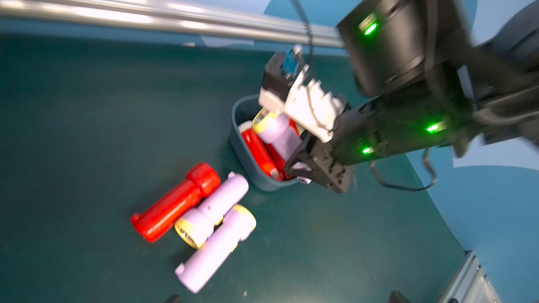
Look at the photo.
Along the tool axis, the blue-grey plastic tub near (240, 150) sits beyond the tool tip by 10.5 inches.
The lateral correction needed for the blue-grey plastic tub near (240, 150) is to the left.
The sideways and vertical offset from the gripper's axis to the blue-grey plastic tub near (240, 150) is 3.1 inches to the left and 1.4 inches down.
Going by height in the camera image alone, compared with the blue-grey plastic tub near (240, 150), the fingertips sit lower.
